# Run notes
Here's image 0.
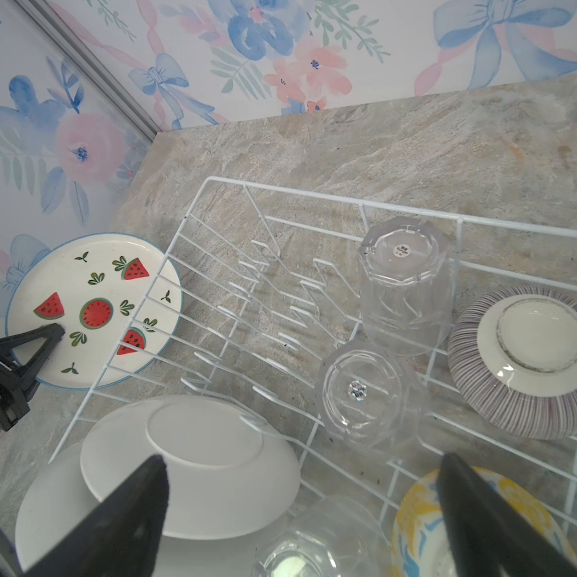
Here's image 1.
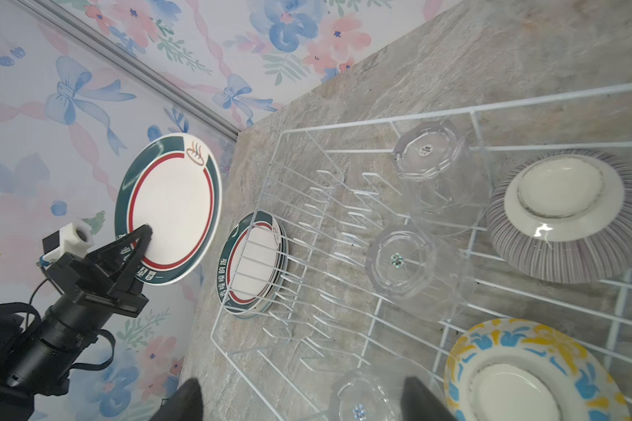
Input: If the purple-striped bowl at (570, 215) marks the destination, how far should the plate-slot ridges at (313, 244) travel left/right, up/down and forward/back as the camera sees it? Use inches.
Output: right: 6.9 / up: 1.2 / back: 11.5
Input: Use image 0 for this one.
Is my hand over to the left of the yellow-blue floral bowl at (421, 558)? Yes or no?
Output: Yes
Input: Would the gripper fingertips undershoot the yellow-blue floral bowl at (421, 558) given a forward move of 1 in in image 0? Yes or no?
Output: Yes
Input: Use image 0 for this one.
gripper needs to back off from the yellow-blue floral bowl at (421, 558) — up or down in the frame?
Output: up
